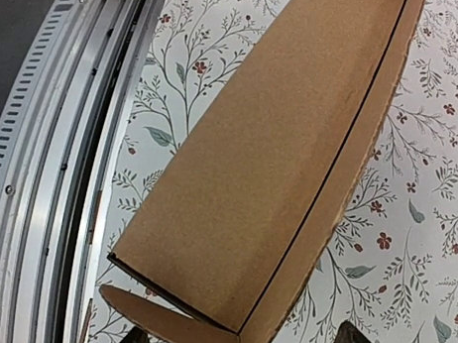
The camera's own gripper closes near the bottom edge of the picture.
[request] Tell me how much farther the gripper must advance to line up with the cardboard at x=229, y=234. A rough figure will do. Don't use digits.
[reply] four centimetres
